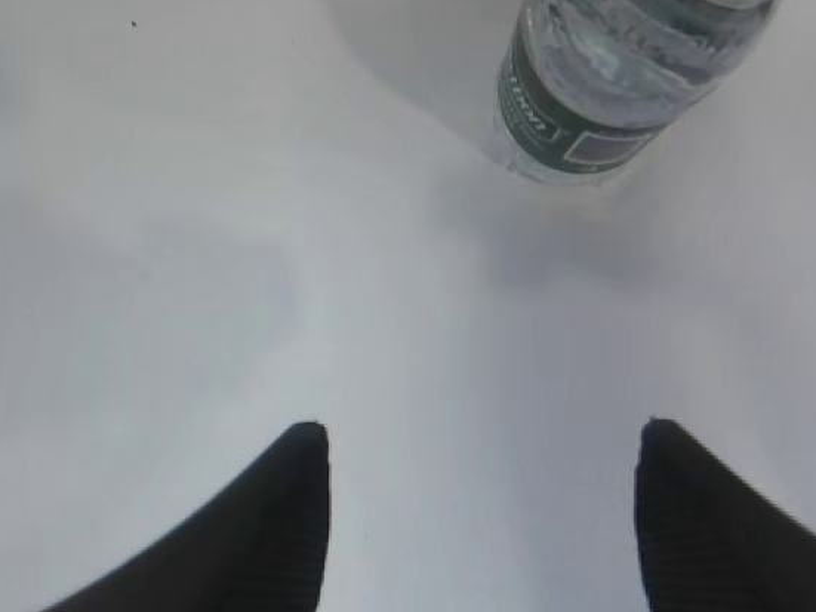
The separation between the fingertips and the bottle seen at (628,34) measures 10cm.
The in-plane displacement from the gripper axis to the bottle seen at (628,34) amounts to 3cm to the right and 7cm up.
